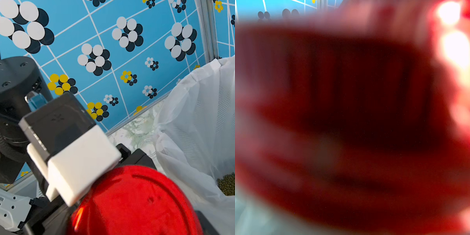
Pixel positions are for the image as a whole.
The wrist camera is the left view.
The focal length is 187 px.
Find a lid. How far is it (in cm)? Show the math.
Pixel: (137, 230)
Edges: (68, 226), (200, 226)
Apparent size = 200 - 68 = 132 px
True size ≈ 5.0 cm
Distance = focal length * true size / apparent size = 187 * 5.0 / 132 = 7.1 cm
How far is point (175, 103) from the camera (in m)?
0.29
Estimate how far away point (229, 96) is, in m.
0.34
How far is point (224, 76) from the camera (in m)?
0.32
